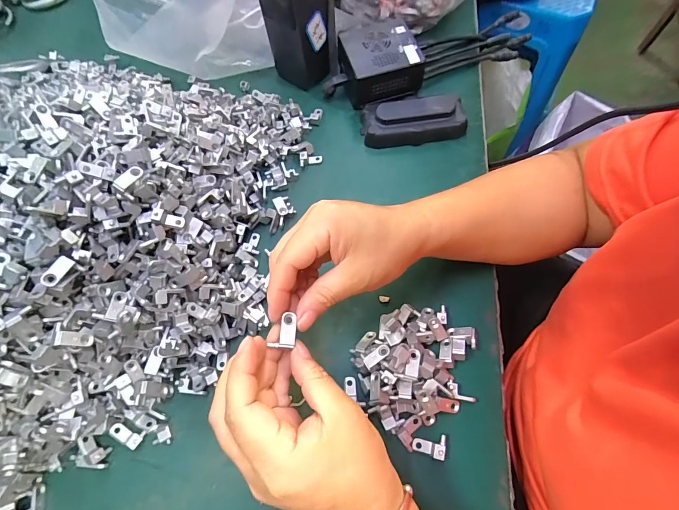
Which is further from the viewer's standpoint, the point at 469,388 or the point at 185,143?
the point at 185,143

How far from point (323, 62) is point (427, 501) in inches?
17.07

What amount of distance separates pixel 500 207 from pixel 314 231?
0.147 m

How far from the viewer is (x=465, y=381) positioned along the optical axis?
11.30 inches

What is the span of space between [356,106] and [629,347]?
331 mm

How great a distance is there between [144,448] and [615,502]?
31.8 cm

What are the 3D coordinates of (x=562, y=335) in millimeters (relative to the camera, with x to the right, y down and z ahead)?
(176, 64, 279)

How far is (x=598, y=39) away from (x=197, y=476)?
183.9 cm

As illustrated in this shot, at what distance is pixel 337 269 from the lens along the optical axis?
0.232m

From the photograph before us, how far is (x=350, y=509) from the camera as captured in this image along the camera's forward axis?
0.605 ft

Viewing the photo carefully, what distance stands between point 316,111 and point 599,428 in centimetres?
37.7

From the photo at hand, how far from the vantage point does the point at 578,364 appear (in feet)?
0.842

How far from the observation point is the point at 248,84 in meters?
0.423

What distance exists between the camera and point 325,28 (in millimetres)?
375

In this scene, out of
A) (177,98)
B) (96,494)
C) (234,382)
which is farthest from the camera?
(177,98)

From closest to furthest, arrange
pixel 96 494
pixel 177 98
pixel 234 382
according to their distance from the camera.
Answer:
pixel 234 382 → pixel 96 494 → pixel 177 98

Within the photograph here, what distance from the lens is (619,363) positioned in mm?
228

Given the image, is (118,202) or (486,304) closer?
(118,202)

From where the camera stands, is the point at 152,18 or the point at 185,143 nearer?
the point at 185,143

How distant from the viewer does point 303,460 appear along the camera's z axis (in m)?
0.177

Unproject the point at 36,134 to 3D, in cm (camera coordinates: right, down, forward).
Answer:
(-24.0, -9.6, 28.0)

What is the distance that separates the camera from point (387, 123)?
14.53 inches

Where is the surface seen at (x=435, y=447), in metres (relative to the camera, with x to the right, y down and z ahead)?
(0.072, 0.143, 0.263)
